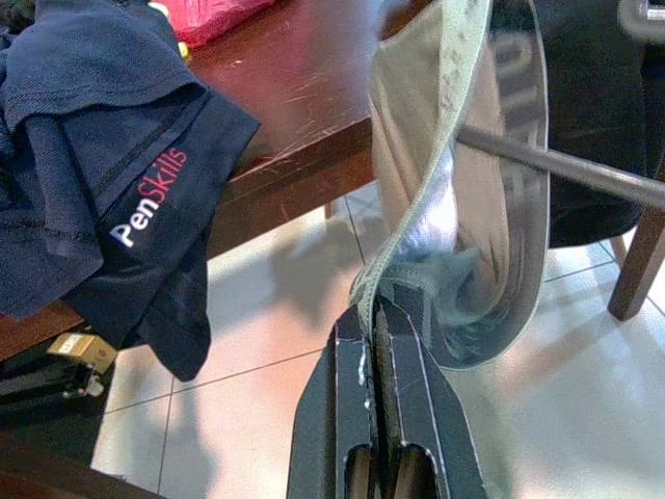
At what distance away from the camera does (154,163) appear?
0.942 feet

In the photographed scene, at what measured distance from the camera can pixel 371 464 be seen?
66 millimetres

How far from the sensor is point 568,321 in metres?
0.851

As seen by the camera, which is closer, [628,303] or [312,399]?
[312,399]

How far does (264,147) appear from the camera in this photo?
350 millimetres

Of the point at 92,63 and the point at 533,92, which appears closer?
the point at 533,92

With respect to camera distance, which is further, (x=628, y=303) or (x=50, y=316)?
(x=628, y=303)

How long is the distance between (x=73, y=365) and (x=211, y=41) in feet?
2.915

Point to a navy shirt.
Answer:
(115, 198)

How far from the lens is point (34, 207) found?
0.866 ft

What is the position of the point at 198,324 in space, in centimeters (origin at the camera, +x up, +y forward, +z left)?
(-6.5, 35.7, 11.7)

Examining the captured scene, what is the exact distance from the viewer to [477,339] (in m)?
0.141

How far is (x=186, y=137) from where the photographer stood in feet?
1.006

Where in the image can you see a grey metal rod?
(562, 167)

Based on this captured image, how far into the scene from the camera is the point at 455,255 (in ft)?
0.509

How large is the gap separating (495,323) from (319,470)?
4.15 inches

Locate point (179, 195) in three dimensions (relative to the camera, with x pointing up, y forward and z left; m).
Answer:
(0.037, 0.294, 0.110)

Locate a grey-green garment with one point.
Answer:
(456, 208)

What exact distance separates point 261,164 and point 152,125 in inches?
3.26

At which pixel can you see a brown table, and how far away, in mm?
[290, 104], 391 mm

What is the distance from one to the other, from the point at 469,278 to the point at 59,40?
0.304 m
